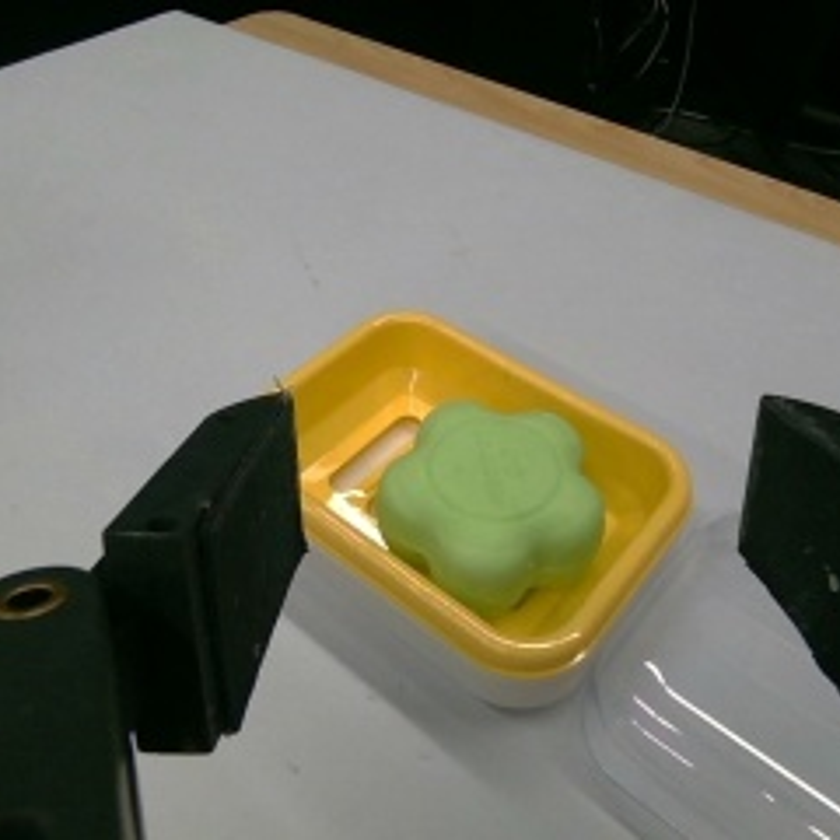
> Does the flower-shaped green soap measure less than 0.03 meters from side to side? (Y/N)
N.
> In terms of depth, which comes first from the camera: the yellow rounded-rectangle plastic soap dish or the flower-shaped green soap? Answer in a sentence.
The flower-shaped green soap is closer.
